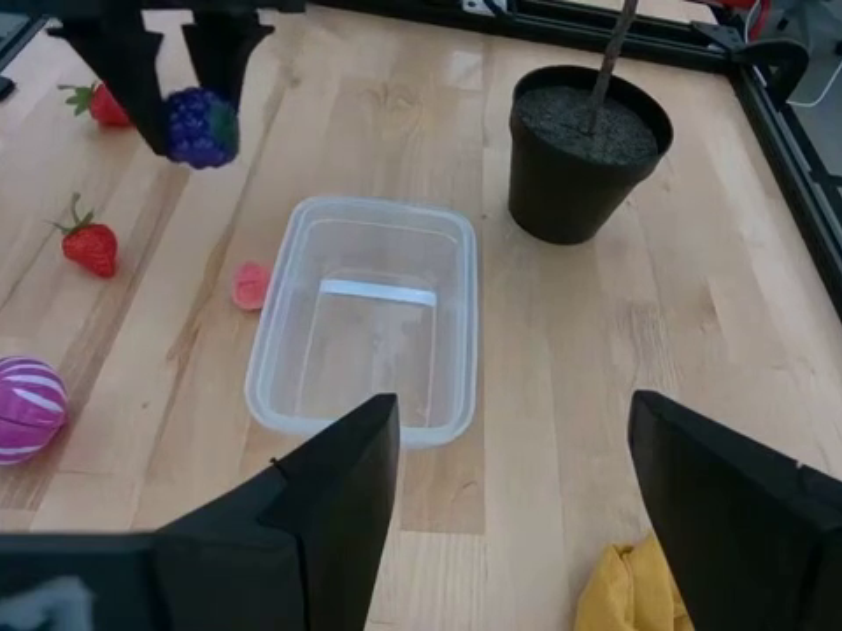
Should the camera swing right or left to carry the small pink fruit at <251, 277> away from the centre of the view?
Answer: Right
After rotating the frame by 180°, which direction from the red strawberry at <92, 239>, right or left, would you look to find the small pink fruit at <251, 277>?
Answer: Left
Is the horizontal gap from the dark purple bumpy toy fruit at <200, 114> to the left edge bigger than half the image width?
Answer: No
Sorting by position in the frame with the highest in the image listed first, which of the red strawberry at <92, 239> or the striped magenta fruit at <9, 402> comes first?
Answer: The red strawberry
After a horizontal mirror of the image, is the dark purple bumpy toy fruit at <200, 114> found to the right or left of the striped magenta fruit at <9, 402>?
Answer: Left
